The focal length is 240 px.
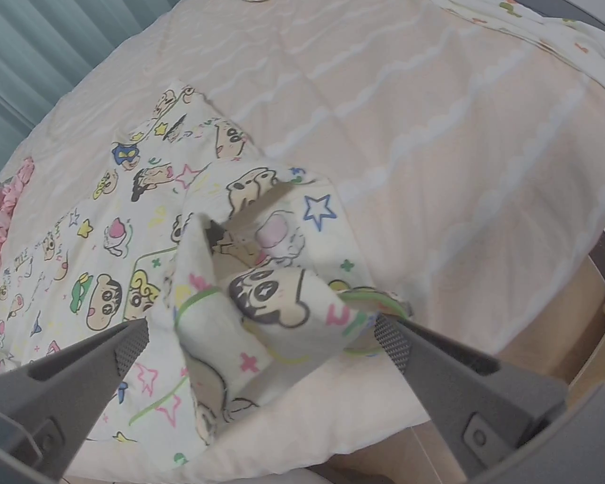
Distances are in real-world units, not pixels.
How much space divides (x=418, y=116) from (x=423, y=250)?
116mm

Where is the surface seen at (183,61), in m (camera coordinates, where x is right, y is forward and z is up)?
(-0.214, 0.341, 0.335)

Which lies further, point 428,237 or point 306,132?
point 306,132

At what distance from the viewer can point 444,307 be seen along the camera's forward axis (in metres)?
0.14

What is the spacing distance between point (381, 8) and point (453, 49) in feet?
0.53

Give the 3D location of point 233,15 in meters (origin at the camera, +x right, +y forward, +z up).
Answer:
(-0.135, 0.386, 0.503)

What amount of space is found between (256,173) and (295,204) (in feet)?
0.12

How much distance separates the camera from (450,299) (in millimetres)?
138

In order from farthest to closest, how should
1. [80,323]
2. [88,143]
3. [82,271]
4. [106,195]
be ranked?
[88,143] > [106,195] > [82,271] > [80,323]

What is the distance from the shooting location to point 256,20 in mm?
345

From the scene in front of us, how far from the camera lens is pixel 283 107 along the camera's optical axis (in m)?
0.21

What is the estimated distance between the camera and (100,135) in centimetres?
32.3

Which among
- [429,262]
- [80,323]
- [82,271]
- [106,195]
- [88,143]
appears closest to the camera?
[429,262]

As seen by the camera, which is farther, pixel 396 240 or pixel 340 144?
pixel 340 144

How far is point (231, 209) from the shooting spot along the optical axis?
0.16m

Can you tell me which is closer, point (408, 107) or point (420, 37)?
point (408, 107)

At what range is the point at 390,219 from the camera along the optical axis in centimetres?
15.8

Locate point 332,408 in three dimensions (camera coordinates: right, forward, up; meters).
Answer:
(0.021, 0.137, -0.099)

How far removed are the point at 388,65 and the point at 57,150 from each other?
2.381 ft

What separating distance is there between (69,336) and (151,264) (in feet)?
0.49

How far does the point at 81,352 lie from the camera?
49 millimetres

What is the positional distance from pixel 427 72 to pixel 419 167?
122 millimetres

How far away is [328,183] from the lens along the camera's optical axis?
0.576 ft
